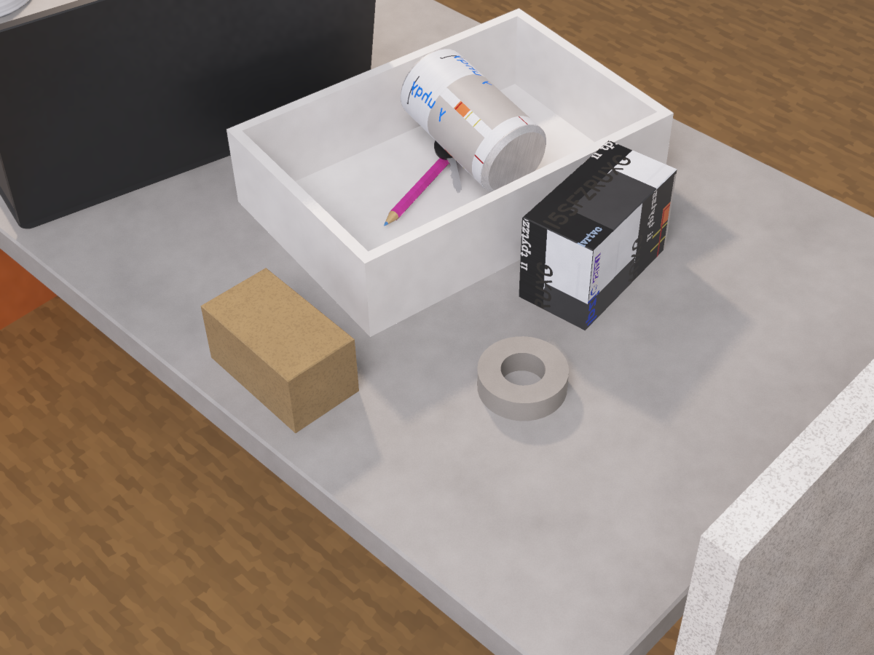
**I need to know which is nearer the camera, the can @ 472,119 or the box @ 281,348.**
The box.

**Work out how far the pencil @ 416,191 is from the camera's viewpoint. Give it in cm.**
106.1 centimeters.

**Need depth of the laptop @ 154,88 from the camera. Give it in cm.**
100.6 centimeters.

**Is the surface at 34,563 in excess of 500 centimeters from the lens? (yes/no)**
No.

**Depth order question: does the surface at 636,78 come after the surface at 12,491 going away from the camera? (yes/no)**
Yes.

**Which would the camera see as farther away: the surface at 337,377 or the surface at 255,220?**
The surface at 255,220.

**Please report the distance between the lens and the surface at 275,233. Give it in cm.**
103.2 centimeters.

